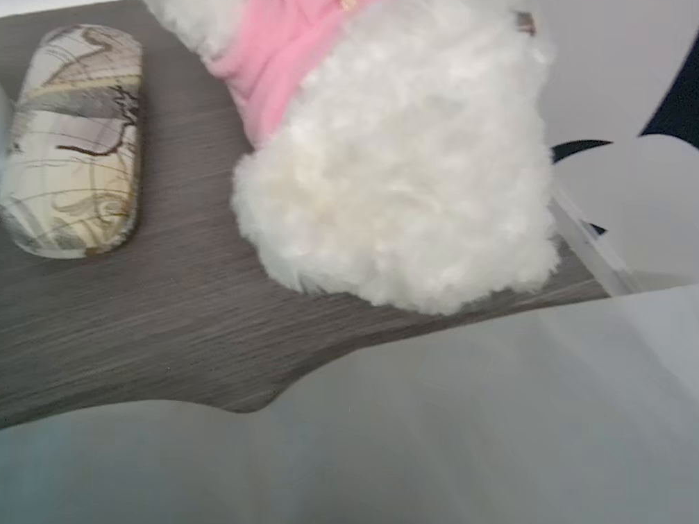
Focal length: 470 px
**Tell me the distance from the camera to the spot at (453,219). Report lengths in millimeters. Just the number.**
156

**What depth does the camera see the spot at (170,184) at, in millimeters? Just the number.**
246

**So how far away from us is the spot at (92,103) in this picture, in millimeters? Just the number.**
227

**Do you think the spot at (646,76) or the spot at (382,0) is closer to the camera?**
spot at (382,0)

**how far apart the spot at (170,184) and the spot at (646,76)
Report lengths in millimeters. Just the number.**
258

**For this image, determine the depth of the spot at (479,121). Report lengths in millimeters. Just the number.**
154

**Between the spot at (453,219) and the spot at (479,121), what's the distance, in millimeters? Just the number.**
29

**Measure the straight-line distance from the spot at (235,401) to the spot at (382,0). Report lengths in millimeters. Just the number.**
151

